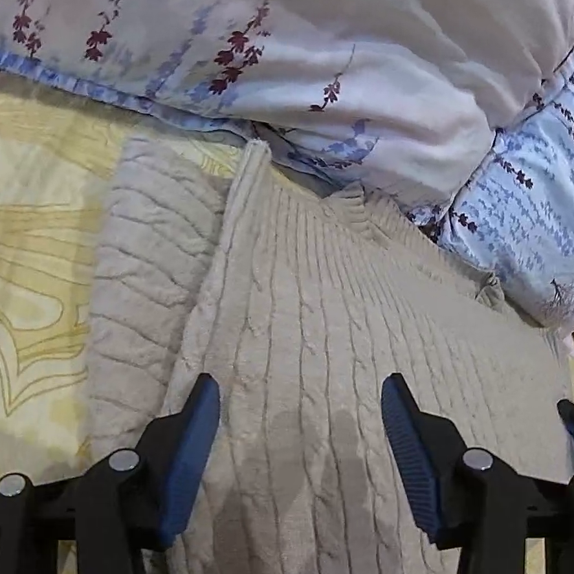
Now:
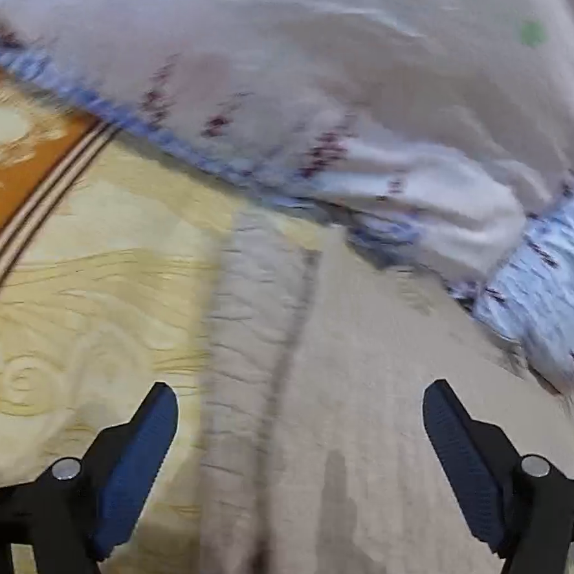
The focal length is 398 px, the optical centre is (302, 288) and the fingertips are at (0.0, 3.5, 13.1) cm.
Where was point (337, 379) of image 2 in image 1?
[262, 344]
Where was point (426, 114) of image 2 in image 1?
[361, 3]
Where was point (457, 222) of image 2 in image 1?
[412, 135]
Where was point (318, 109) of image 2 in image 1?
[218, 2]
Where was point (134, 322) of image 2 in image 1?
out of view
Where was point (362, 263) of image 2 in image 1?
[299, 189]
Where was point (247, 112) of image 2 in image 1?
[131, 19]
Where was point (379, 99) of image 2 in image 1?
out of view
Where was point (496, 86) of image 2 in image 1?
out of view
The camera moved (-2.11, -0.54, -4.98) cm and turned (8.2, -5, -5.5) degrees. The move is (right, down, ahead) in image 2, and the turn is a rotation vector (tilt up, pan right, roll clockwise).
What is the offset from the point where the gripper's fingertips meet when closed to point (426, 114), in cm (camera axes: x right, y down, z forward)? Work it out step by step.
Same point in image 1: (361, 3)
Lens distortion: too large to triangulate
Estimated depth ≈ 22.3 cm
Right of the camera ≈ 7.8 cm
Down from the camera ≈ -10.8 cm
From the fingertips = (right, down, depth) − fingertips = (7.8, -10.8, 22.3) − (0.0, 3.5, 13.1) = (7.8, -14.3, 9.2) cm
Would closing now pinch that exact spot? no
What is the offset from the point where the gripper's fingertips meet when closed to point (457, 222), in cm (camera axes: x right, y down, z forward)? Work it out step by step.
Same point in image 1: (412, 135)
Lens distortion: too large to triangulate
Estimated depth ≈ 28.3 cm
Right of the camera ≈ 11.7 cm
Down from the camera ≈ -5.0 cm
From the fingertips = (right, down, depth) − fingertips = (11.7, -5.0, 28.3) − (0.0, 3.5, 13.1) = (11.7, -8.5, 15.2) cm
Would closing now pinch that exact spot? no
